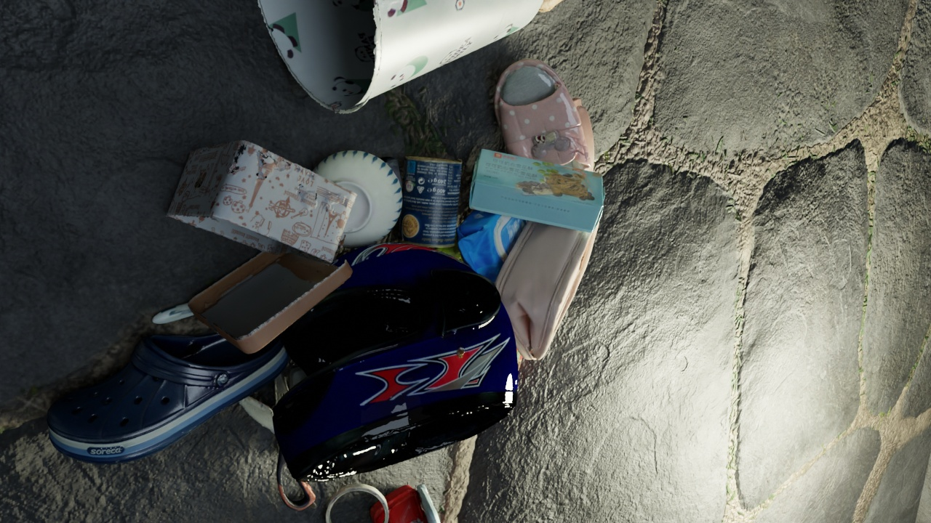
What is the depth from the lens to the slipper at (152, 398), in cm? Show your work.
Edges: (81, 459), (279, 338)
Physical size across the view: about 24.7 cm
Apparent size = sqrt((279 - 81)^2 + (459 - 338)^2) = 232 px
Focal length: about 670 px
Distance from the camera = focal length * physical size / apparent size = 670 * 24.7 / 232 = 71.3 cm
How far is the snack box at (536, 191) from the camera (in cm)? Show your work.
Edges: (472, 177), (603, 204)
Physical size across the view: about 17.8 cm
Apparent size = sqrt((603 - 472)^2 + (204 - 177)^2) = 134 px
Distance from the camera = focal length * physical size / apparent size = 670 * 17.8 / 134 = 89.0 cm
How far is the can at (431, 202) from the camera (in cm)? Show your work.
Edges: (434, 158), (427, 246)
Physical size across the view: about 11.4 cm
Apparent size = sqrt((434 - 427)^2 + (246 - 158)^2) = 88 px
Distance from the camera = focal length * physical size / apparent size = 670 * 11.4 / 88 = 86.8 cm
